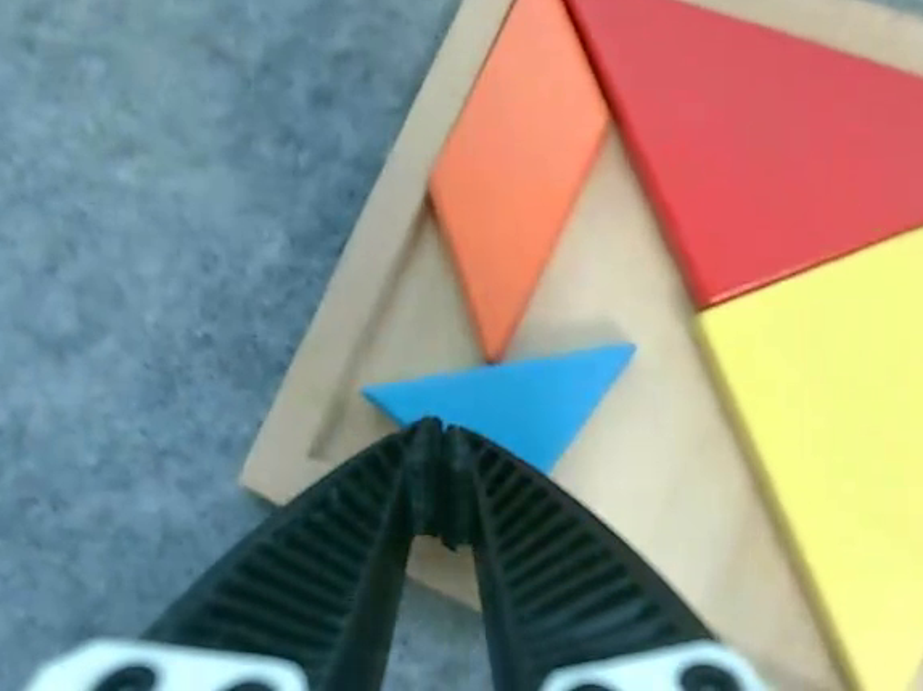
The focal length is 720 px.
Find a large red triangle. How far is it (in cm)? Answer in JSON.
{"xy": [779, 127], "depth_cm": 12.2}
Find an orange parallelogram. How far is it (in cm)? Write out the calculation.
Location: (516, 163)
Endpoints: (452, 130), (580, 190)
Span in pixels = sqrt((580 - 452)**2 + (190 - 130)**2) = 141 px
Actual span ~ 2.6 cm
Depth = focal length * actual span / span in pixels = 720 * 2.6 / 141 = 13.3 cm
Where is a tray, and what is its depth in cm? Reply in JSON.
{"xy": [393, 224], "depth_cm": 13.2}
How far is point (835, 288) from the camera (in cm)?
11.8
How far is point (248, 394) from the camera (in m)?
0.140
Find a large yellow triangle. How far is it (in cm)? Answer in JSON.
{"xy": [857, 434], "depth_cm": 11.4}
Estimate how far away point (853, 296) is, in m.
0.117
